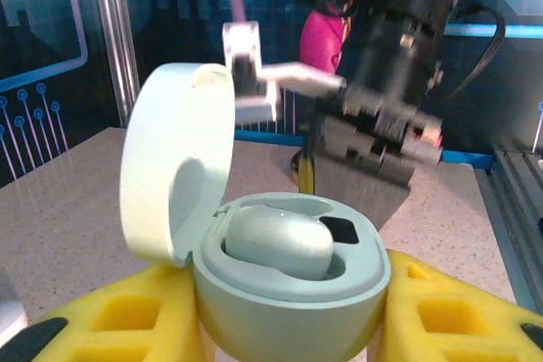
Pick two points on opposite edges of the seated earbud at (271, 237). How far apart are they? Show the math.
True size ≈ 2.0 cm
Opposite edges: (229, 224), (331, 256)
Apparent size = √((331 - 229)² + (256 - 224)²) = 107 px
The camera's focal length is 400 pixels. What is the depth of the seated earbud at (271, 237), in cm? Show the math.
Distance from the camera = focal length · true size / apparent size = 400 · 2.0 / 107 = 7.5 cm
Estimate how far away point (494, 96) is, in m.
0.664
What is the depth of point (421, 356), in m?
0.054
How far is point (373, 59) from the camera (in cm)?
22.9
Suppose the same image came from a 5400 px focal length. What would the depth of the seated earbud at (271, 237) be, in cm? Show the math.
Distance from the camera = focal length · true size / apparent size = 5400 · 2.0 / 107 = 100.9 cm
